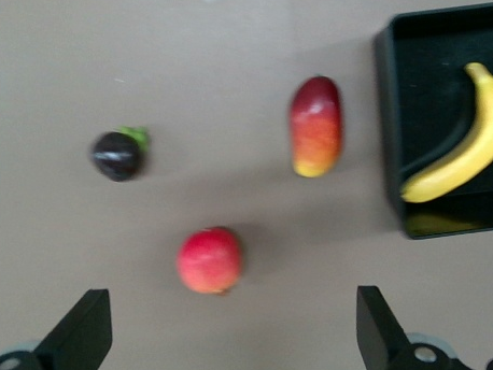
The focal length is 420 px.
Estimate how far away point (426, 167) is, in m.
0.541
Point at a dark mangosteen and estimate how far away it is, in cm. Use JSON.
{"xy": [116, 155], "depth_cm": 48.5}
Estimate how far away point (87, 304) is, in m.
0.135
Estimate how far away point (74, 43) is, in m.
0.519
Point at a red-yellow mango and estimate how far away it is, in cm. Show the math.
Position in the image: (317, 126)
Edge pixels: (315, 76), (315, 176)
Span in the image = 176 - 76 = 100 px
True span ≈ 12.0 cm
Depth = focal length * true span / span in the image = 420 * 12.0 / 100 = 50.4 cm
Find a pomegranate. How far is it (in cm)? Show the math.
Position in the image: (210, 260)
Edge pixels: (177, 260), (242, 260)
Span in the image = 242 - 177 = 65 px
True span ≈ 8.0 cm
Depth = focal length * true span / span in the image = 420 * 8.0 / 65 = 51.7 cm
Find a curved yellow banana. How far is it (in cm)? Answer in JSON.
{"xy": [469, 140], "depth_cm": 51.9}
